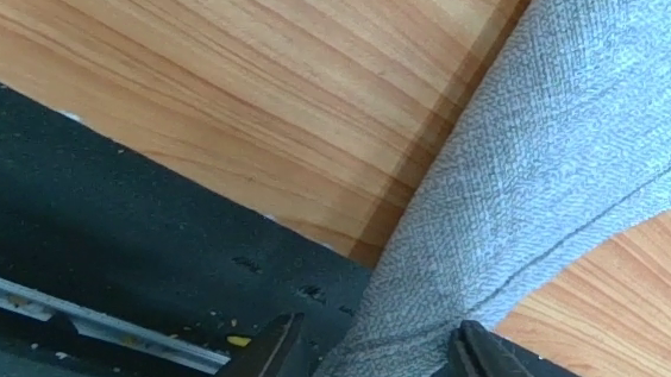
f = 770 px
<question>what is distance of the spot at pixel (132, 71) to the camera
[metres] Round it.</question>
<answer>0.12 m</answer>
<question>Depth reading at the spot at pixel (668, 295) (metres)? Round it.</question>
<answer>0.21 m</answer>
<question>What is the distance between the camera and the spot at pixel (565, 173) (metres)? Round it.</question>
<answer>0.16 m</answer>
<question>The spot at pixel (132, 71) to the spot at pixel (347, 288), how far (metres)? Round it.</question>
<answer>0.07 m</answer>
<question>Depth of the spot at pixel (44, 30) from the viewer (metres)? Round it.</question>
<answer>0.12 m</answer>
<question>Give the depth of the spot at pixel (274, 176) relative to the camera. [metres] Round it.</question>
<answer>0.14 m</answer>
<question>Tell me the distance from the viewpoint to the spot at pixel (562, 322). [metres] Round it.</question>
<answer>0.19 m</answer>
